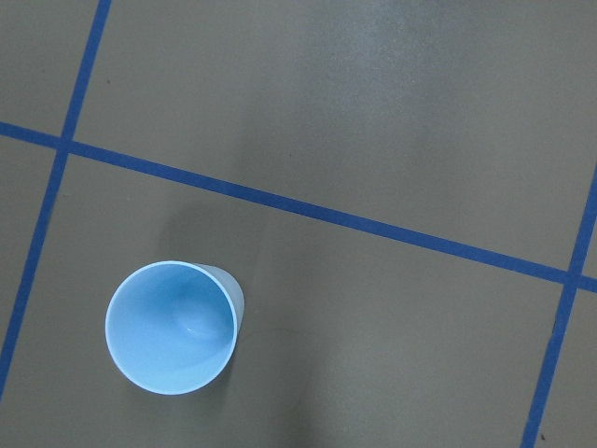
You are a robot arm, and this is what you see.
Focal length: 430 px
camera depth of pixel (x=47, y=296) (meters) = 0.334
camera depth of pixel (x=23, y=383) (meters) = 0.334
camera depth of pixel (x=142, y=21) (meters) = 0.333
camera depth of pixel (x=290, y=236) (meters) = 0.326
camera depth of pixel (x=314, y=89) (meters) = 0.326
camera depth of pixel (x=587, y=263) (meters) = 0.315
